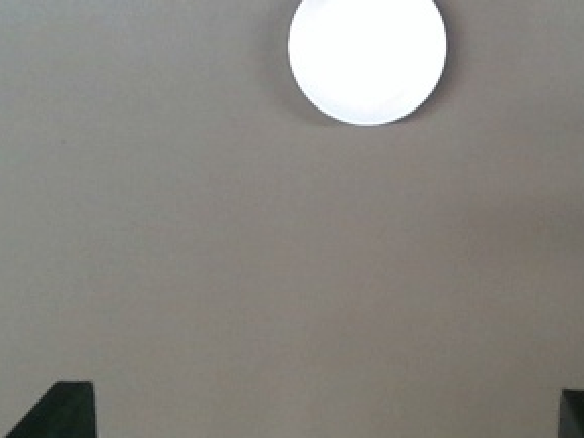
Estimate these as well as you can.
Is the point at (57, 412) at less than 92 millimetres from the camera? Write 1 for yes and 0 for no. 0
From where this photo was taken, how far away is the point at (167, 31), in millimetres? The depth is 638 millimetres.
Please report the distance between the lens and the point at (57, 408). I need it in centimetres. 14.5 centimetres.
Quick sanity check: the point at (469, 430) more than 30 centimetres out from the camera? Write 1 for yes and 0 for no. 1
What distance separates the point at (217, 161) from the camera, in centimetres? Around 66.4 centimetres.
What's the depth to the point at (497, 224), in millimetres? Around 655 millimetres.
